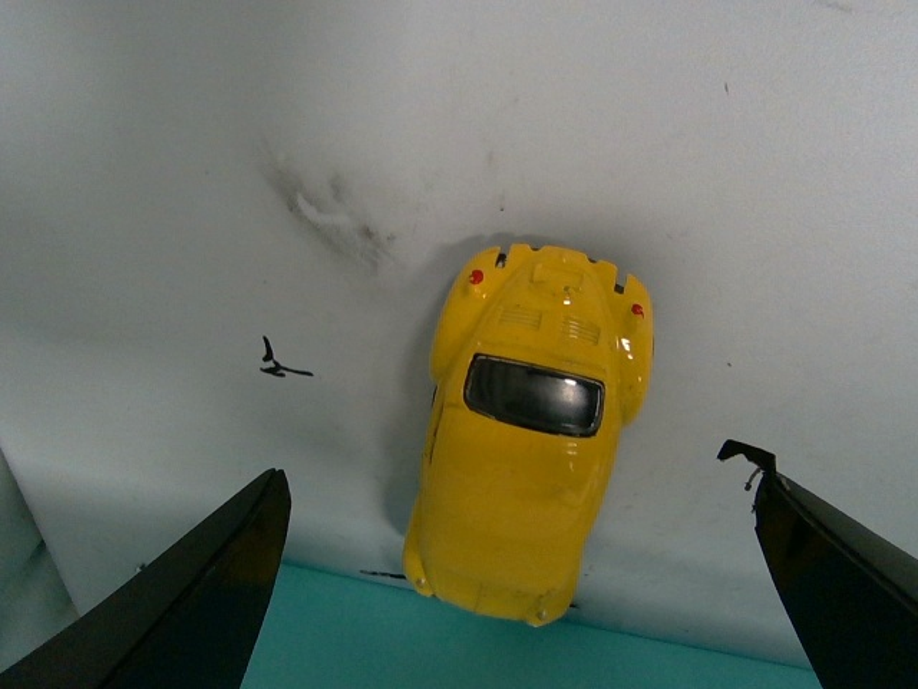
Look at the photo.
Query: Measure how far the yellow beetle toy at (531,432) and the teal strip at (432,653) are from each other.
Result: 9.8 centimeters
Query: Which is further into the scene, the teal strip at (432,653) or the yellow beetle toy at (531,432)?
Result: The teal strip
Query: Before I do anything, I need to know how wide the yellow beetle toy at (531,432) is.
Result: 3.8 centimeters
